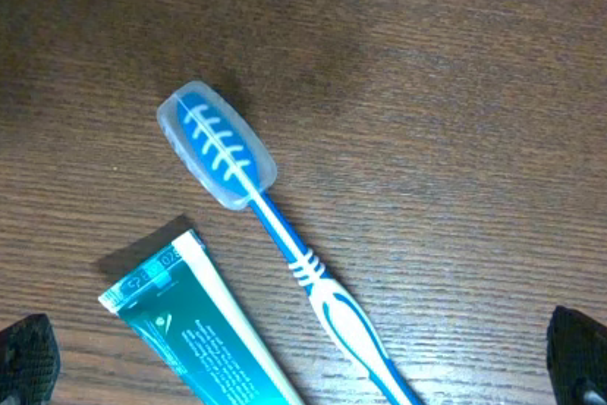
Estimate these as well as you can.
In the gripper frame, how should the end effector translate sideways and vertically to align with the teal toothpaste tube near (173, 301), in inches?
The in-plane displacement from the gripper axis to the teal toothpaste tube near (173, 301) amounts to 1.3 inches left and 1.0 inches down.

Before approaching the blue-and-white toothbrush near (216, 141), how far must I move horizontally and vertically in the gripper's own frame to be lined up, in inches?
It's 0.7 inches left and 0.9 inches up in the gripper's frame.

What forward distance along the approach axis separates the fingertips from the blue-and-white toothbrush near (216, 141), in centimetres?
Roughly 4.7 centimetres ahead of the tips.

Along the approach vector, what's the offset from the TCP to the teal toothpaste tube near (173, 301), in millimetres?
43 millimetres forward.

